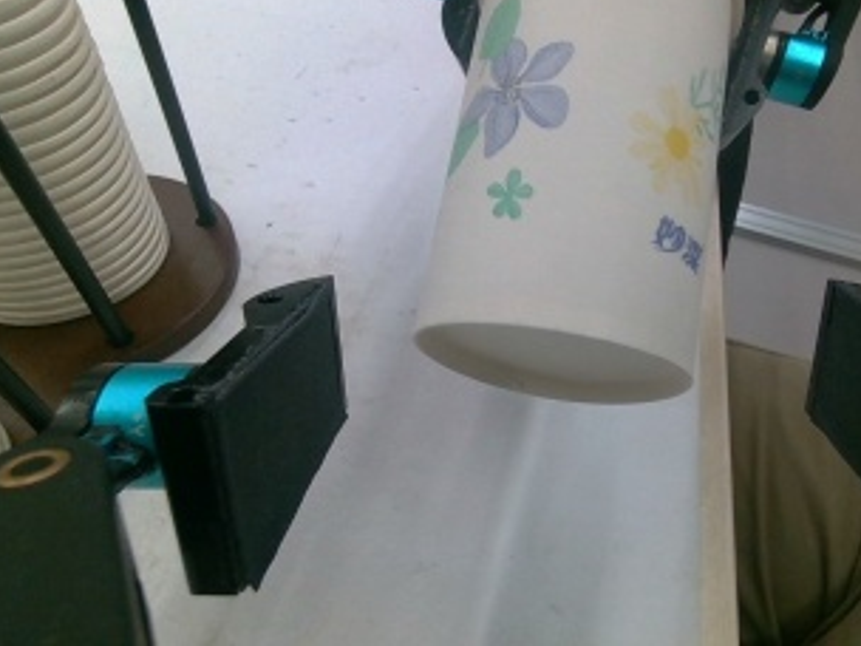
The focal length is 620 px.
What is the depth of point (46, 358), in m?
0.212
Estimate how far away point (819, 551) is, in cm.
31.3
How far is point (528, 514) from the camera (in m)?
0.207
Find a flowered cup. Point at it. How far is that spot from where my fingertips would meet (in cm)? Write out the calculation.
Where the fingertips would meet: at (573, 346), depth ~ 11.4 cm
Flowered cup: at (559, 298), depth ~ 9.7 cm
Forward = object depth - fingertip depth = 9.7 - 11.4 = -1.7 cm
Right of the fingertips ~ -0.4 cm
Down from the fingertips ~ -0.9 cm
Total distance = sqrt(forward**2 + right**2 + down**2) = sqrt((-1.7)**2 + (-0.4)**2 + (-0.9)**2) = 2.0 cm
